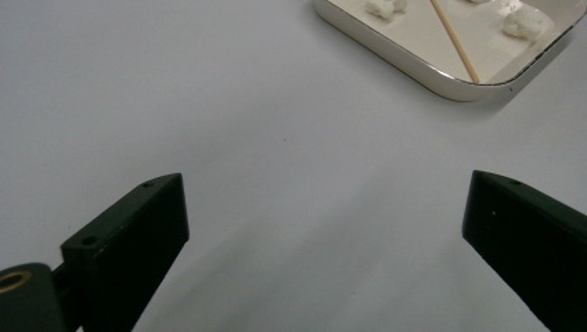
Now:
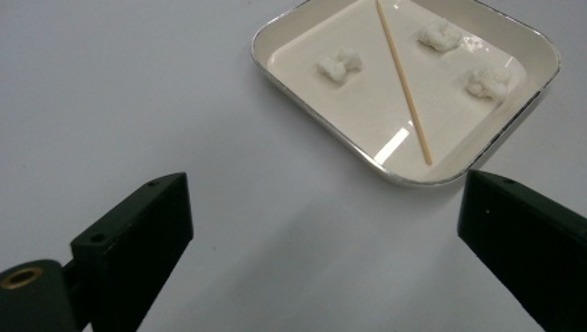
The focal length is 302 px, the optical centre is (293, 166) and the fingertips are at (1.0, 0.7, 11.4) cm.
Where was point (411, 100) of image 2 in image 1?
[454, 37]
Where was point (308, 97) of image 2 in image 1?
[365, 21]
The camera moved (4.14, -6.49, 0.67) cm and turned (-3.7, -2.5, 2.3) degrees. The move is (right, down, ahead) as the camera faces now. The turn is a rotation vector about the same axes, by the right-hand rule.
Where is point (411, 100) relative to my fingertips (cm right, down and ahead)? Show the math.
Match in image 1: (454, 37)
Lens distortion: small
With the camera's turn undone = (454, 37) rotated by (3.7, 2.5, -2.3) degrees = (471, 3)
Parallax in y = 3 - 100 = -97 px
Pixels from centre = 3 - 166 = -163 px
Depth = (focal length × move down - pixels from centre × move ahead) / parallax = (302 × (-6.49) - (-163) × 0.67) / (-97) = (-1959.98 - (-109.21)) / (-97) = -1850.77 / (-97) = 19.1 cm
Right of the camera = (x - centre x) × depth / focal length = (411 - 293) × 19.1 / 302 = 7.5 cm
Down from the camera = (y - centre y) × depth / focal length = (100 - 166) × 19.1 / 302 = -4.2 cm
From the fingertips = (right, down, depth) - fingertips = (7.5, -4.2, 19.1) - (1.0, 0.7, 11.4) = (6.5, -4.9, 7.7) cm
If I closed now, would that point be between the fingertips? no
